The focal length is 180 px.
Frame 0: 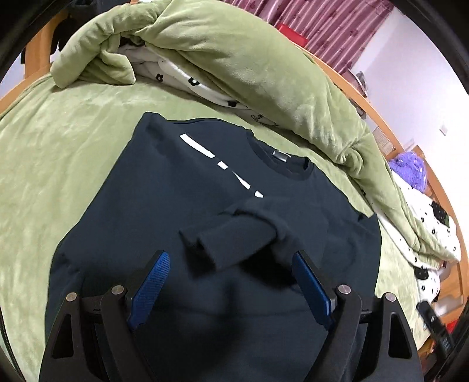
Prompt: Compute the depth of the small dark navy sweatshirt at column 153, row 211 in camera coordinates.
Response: 7.2 in.

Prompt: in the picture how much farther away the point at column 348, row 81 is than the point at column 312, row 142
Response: 34.6 in.

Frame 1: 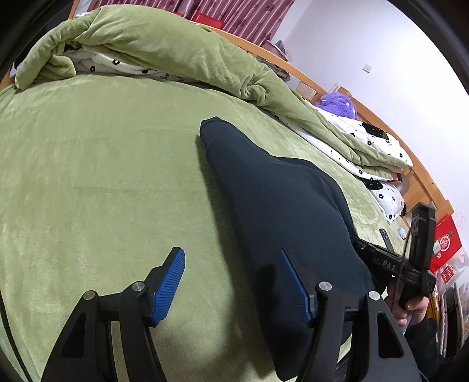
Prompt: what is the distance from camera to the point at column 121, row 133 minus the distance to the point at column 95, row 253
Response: 4.2 in.

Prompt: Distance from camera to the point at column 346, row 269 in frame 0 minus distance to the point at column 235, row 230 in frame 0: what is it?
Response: 3.4 in.

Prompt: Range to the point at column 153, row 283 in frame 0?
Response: 3.4 in.

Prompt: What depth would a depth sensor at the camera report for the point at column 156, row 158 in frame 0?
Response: 8.5 in.

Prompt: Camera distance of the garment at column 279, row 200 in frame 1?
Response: 7.3 in.

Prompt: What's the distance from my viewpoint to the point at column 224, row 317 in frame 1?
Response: 5.7 in.

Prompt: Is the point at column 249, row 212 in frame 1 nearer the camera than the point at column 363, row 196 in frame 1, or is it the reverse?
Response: The point at column 249, row 212 in frame 1.

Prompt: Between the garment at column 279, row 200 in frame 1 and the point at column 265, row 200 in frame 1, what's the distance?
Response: 0.6 in.

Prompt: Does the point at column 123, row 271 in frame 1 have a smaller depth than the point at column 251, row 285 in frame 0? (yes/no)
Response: Yes.

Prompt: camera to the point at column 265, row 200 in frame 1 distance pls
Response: 7.3 in.

